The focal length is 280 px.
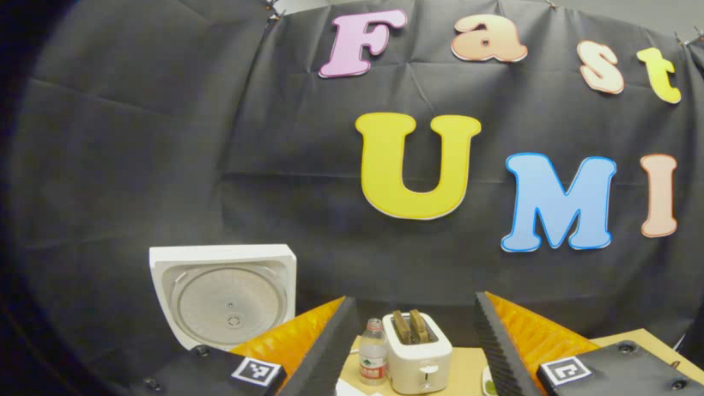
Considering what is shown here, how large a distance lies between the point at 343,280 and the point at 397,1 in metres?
1.16

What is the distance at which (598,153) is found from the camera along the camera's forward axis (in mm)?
547

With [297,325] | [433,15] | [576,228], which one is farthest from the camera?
[433,15]

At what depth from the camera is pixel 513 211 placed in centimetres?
66.6

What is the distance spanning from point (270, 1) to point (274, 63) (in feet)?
1.58

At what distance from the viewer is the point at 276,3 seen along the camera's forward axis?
100.1 cm

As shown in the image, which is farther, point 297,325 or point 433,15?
point 433,15

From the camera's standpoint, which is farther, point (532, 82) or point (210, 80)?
point (210, 80)

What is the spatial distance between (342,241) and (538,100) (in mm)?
772

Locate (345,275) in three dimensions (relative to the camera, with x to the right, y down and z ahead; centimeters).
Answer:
(-2.8, 27.1, 82.3)

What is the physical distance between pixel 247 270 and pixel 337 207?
438 mm

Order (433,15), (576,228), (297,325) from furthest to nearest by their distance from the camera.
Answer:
(433,15), (576,228), (297,325)

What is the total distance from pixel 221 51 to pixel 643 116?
1.54 meters

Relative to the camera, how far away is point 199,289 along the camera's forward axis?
377 mm

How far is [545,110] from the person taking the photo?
2.018ft

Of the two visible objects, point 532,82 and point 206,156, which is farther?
point 206,156

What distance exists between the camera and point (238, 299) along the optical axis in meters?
0.43

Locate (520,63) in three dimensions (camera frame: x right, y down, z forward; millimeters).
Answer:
(507, -488, 642)

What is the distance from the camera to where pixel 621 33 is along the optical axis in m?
0.46

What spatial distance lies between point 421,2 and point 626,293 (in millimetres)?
1390

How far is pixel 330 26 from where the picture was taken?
87.3 cm

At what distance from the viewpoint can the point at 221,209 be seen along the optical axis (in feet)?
3.12

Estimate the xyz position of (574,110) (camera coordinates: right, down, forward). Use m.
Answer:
(0.648, -0.298, 0.575)
